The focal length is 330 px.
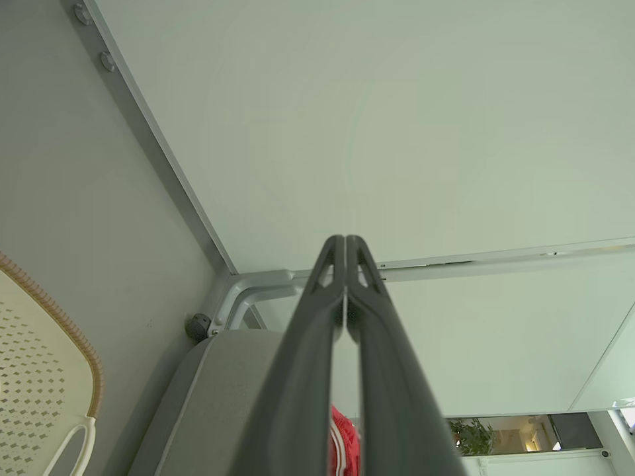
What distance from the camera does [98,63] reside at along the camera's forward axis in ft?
1.961

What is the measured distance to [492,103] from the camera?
553mm

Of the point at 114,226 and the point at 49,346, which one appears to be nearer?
the point at 49,346

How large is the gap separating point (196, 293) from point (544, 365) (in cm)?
114.0

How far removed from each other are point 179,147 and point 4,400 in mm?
484

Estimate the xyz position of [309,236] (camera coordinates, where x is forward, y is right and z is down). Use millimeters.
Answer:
(800, -17, -4)

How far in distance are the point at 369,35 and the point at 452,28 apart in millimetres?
130

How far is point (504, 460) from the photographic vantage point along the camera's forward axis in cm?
313.3

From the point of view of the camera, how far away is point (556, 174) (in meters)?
0.625

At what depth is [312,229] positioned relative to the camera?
785mm

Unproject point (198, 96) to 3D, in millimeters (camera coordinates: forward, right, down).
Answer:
(596, -218, -260)

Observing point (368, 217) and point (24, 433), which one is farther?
point (368, 217)

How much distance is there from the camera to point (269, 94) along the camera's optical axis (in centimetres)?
58.3

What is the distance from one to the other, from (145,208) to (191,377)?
35.4cm

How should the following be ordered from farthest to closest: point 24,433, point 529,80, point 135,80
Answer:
point 135,80 → point 529,80 → point 24,433

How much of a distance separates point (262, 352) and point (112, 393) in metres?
0.261

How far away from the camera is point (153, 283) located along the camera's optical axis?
0.692m

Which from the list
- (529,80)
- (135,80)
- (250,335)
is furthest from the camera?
(250,335)

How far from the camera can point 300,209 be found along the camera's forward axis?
2.450 ft

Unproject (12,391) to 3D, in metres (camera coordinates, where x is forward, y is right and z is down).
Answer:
(0.371, -0.347, 0.175)

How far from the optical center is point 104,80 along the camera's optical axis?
61.1 cm

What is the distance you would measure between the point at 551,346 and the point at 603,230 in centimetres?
48.1
